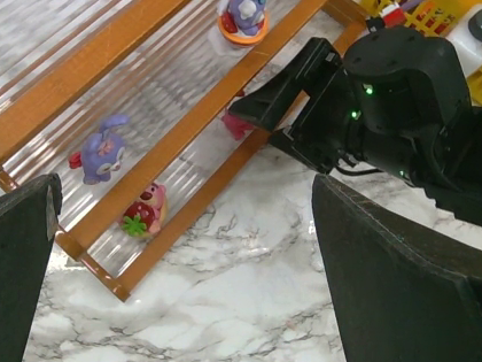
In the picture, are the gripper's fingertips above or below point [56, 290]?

above

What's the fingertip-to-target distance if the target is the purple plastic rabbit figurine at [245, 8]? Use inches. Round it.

about 10 inches

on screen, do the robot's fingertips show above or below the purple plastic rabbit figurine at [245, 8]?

below

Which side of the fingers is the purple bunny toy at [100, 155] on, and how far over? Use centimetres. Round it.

left by 7 centimetres

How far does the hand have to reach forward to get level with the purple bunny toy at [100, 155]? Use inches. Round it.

about 5 inches

